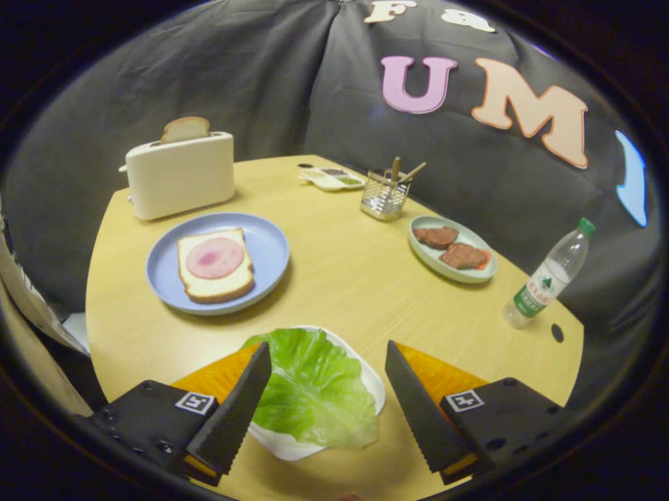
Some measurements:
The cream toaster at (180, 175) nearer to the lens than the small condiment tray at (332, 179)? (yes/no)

Yes

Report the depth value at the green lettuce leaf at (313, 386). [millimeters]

Close to 169 mm.

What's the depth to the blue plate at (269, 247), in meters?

About 0.332 m.

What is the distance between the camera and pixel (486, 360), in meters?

It's 0.229 m away.

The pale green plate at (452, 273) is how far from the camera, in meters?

About 0.341 m from the camera.

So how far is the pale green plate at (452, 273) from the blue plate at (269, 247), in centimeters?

It comes to 29.7 cm.

